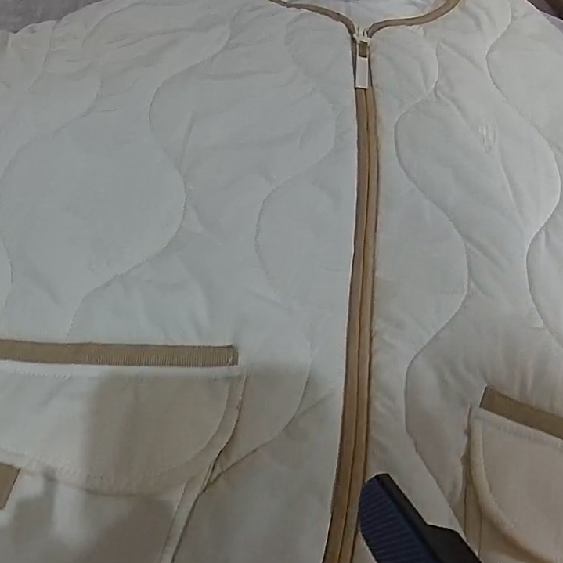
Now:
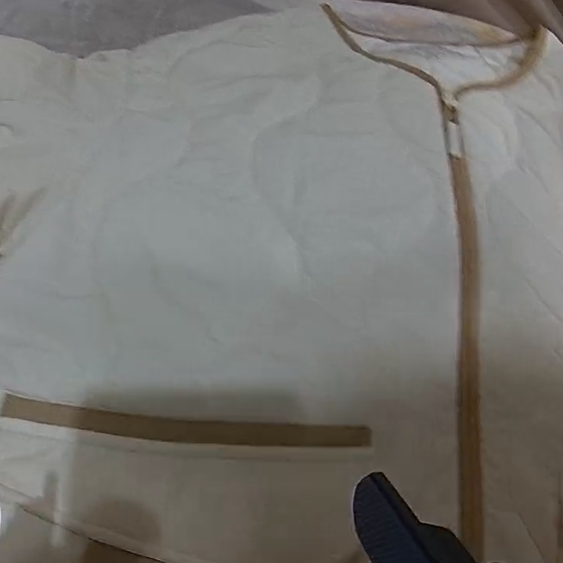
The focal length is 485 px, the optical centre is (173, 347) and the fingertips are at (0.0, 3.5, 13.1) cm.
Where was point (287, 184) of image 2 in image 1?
[181, 124]
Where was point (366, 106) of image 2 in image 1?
[271, 47]
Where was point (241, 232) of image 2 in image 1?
[132, 171]
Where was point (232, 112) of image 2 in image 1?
[140, 65]
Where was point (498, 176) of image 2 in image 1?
[410, 105]
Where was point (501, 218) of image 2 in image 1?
[410, 145]
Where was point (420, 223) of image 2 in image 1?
[316, 152]
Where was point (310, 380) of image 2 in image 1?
[189, 304]
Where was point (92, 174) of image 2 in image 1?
[4, 132]
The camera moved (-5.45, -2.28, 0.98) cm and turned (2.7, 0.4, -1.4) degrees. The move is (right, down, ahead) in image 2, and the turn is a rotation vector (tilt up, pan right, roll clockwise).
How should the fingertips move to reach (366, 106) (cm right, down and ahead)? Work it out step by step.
Same point in image 1: (271, 47)
Lens distortion: too large to triangulate
Estimated depth ≈ 25.4 cm
Right of the camera ≈ 11.9 cm
Down from the camera ≈ -14.9 cm
From the fingertips = (right, down, depth) − fingertips = (11.9, -14.9, 25.4) − (0.0, 3.5, 13.1) = (11.9, -18.4, 12.3) cm
Is that point where the fingertips would close? no
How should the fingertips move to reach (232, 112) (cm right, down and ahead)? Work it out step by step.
Same point in image 1: (140, 65)
Lens distortion: too large to triangulate
Estimated depth ≈ 26.3 cm
Right of the camera ≈ 3.5 cm
Down from the camera ≈ -14.0 cm
From the fingertips = (right, down, depth) − fingertips = (3.5, -14.0, 26.3) − (0.0, 3.5, 13.1) = (3.5, -17.5, 13.2) cm
Is that point where the fingertips would close? no
